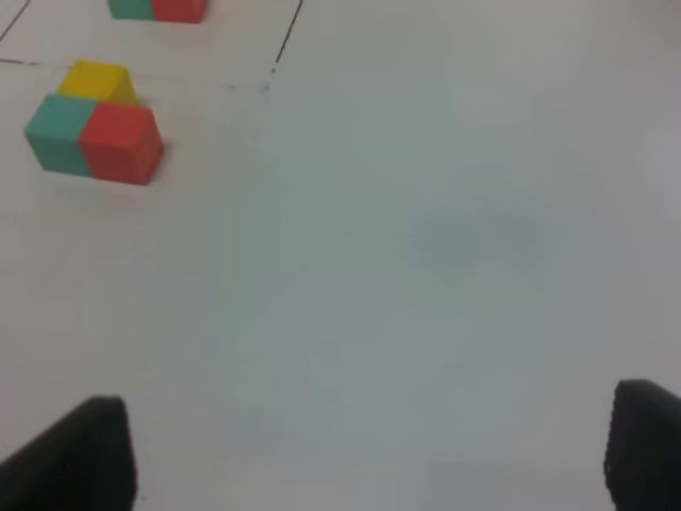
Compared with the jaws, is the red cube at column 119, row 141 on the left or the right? Left
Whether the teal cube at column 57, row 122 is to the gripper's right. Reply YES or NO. NO
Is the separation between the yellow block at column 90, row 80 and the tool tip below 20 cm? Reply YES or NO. NO
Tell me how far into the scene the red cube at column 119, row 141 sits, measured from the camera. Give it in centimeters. About 42.4 cm
